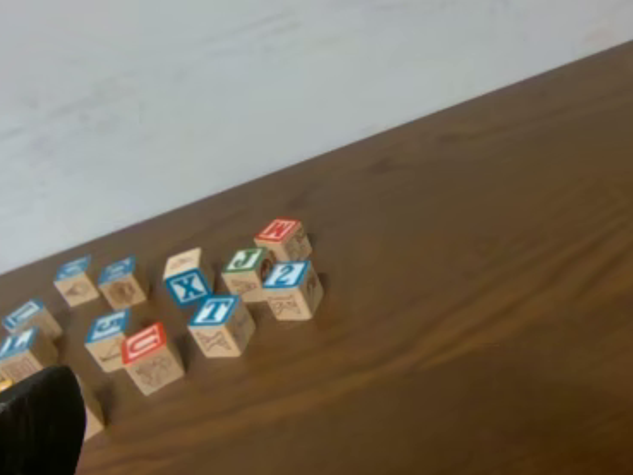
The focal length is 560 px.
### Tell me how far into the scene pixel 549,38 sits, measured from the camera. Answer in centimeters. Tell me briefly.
About 59 centimetres.

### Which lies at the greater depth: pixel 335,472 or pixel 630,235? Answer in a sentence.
That would be pixel 630,235.

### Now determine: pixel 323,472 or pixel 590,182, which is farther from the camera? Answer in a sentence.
Pixel 590,182 is the more distant one.

